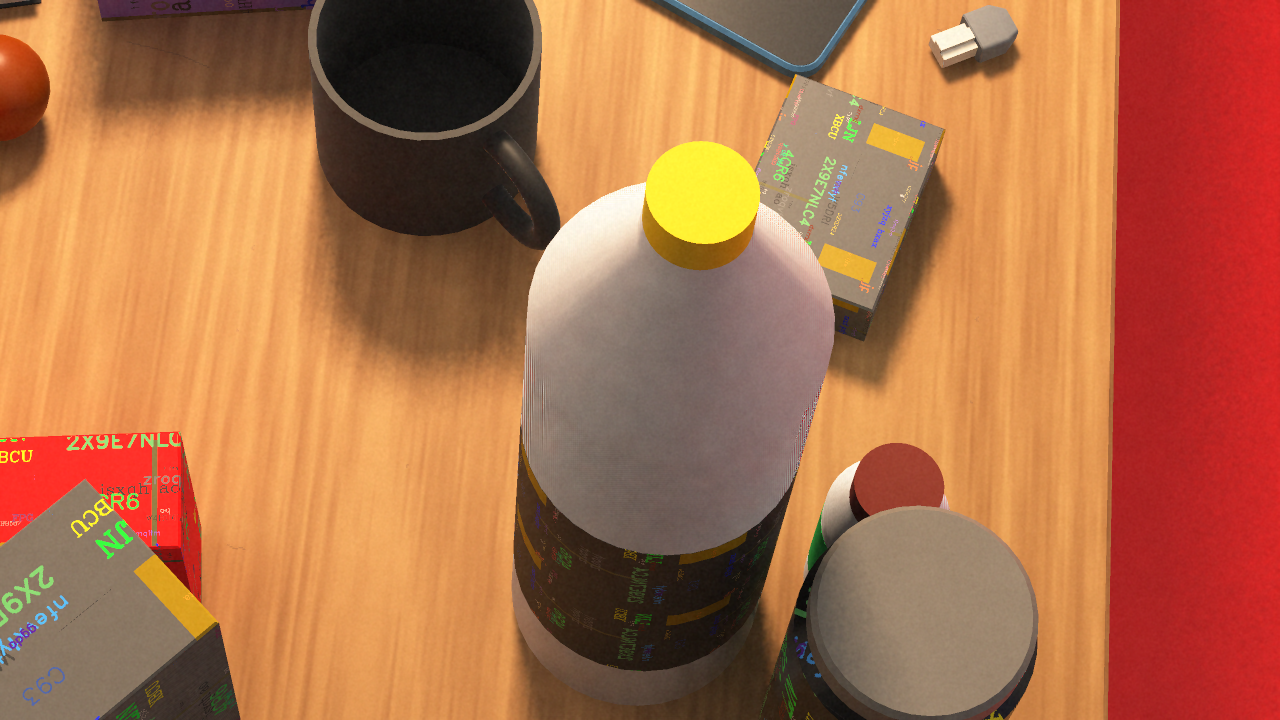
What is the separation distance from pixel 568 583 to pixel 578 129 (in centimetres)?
24.1

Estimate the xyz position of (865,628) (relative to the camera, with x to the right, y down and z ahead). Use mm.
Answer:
(68, 81, 896)

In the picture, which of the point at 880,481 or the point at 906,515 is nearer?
the point at 906,515

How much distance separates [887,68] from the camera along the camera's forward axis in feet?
3.76

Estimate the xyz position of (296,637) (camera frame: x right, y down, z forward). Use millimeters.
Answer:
(-121, 98, 1039)

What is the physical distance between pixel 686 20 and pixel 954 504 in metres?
0.22

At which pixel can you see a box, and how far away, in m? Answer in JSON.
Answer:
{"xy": [847, 188], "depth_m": 1.093}

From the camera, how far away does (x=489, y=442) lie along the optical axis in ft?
3.52

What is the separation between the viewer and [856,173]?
109.5 centimetres

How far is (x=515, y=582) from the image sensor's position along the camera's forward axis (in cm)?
102.2

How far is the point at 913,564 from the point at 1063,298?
0.23m

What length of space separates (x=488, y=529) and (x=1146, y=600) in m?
0.75

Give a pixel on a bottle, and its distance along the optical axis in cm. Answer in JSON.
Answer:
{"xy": [662, 426], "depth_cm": 81.7}

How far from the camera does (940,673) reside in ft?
2.92

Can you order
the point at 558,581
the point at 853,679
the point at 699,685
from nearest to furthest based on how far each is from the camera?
the point at 853,679 < the point at 558,581 < the point at 699,685

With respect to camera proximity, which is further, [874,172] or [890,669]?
[874,172]

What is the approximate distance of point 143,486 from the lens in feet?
3.15

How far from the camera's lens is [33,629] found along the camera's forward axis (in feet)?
2.86

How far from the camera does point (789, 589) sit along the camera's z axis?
3.469ft
